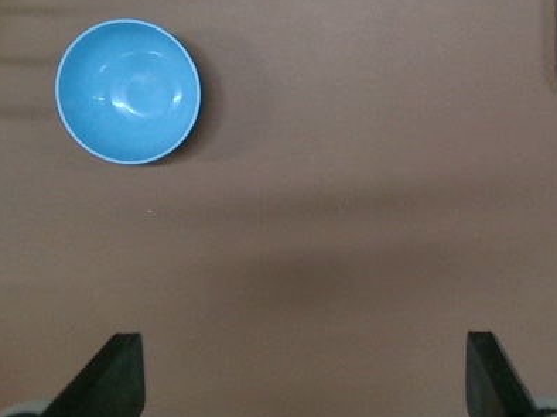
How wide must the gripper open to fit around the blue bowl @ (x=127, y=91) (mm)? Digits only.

129

